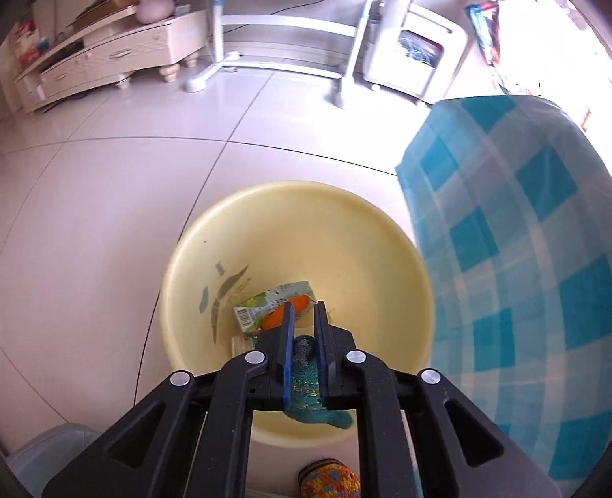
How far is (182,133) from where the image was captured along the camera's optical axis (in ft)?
2.00

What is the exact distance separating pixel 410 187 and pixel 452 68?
0.88m

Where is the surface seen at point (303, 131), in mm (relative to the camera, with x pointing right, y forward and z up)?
(-6, 676, 355)

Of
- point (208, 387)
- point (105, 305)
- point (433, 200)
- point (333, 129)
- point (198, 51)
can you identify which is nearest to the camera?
point (208, 387)

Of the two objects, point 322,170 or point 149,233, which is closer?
point 149,233

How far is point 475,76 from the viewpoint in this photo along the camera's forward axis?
0.64 m

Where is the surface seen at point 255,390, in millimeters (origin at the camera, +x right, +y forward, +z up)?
(-16, 65, -44)

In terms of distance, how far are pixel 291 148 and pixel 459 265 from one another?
54.0 cm

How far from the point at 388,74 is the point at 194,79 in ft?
2.59

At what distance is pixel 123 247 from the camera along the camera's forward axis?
433mm

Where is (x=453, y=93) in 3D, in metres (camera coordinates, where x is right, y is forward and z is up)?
(0.663, 0.771, 0.686)

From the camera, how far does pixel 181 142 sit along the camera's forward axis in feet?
1.94

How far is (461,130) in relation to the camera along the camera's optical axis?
205 mm

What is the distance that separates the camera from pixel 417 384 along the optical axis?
6.3 centimetres

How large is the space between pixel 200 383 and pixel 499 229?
0.24 meters

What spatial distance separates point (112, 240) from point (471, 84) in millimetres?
1387

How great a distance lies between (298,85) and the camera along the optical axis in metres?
0.82

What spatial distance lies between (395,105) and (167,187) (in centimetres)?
93.3

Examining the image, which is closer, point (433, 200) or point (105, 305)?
point (433, 200)

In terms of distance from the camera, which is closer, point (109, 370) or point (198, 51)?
point (109, 370)

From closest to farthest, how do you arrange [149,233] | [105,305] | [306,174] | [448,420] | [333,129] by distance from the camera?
1. [448,420]
2. [105,305]
3. [149,233]
4. [306,174]
5. [333,129]

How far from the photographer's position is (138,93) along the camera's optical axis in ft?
2.34

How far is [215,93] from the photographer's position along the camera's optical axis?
28.87 inches
